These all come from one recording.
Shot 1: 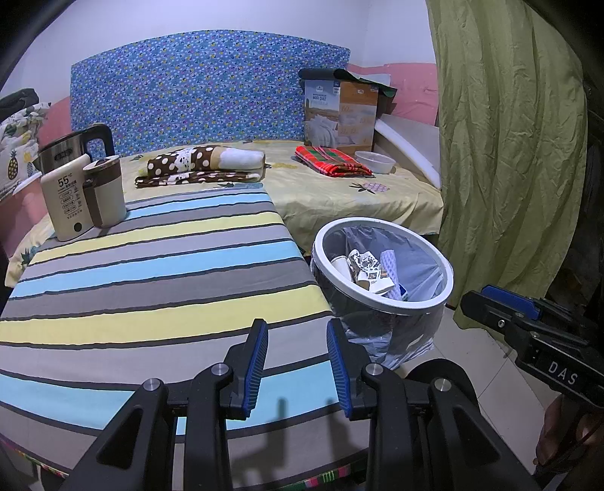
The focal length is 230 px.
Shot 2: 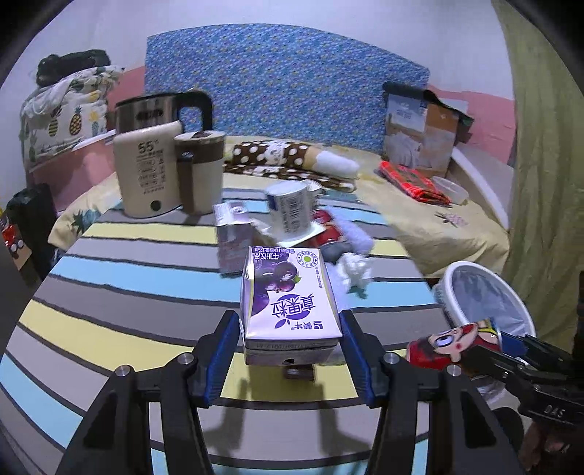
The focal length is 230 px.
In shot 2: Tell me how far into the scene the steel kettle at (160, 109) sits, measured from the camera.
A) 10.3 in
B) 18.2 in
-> A
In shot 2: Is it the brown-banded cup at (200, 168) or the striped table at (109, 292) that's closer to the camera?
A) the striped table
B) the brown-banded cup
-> A
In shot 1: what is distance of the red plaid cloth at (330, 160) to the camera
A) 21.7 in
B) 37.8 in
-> B
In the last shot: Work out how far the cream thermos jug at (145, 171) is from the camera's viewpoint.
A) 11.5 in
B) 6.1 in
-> A
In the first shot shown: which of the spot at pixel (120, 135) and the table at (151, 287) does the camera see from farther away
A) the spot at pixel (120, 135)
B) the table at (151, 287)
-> A
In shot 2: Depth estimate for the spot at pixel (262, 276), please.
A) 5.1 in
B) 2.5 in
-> A
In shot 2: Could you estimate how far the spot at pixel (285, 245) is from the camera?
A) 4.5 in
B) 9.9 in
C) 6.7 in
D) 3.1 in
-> B
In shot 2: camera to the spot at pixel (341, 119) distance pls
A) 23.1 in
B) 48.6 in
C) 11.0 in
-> B
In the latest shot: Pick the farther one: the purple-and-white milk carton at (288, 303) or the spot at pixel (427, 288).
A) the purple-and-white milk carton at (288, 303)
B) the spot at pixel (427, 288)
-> B
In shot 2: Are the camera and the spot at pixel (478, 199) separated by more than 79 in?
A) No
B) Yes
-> A
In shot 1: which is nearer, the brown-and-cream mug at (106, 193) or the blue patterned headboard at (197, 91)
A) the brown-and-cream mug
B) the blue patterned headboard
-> A
